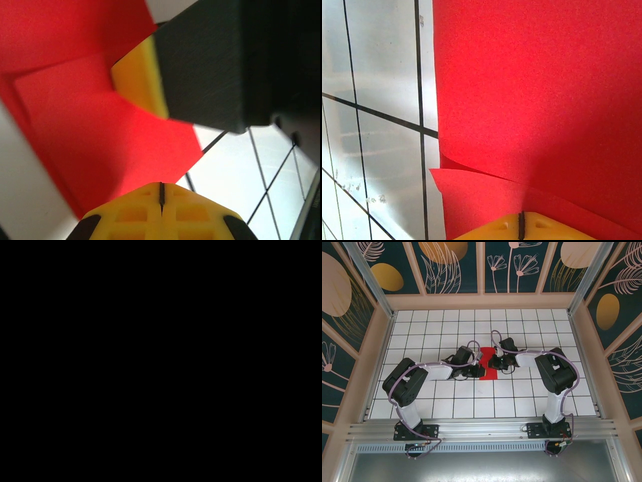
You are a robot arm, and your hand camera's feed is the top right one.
is the gripper right of the sheet @ (x=566, y=81) -> no
in the cam frame, jaws up or down toward the sheet @ (x=566, y=81) -> up
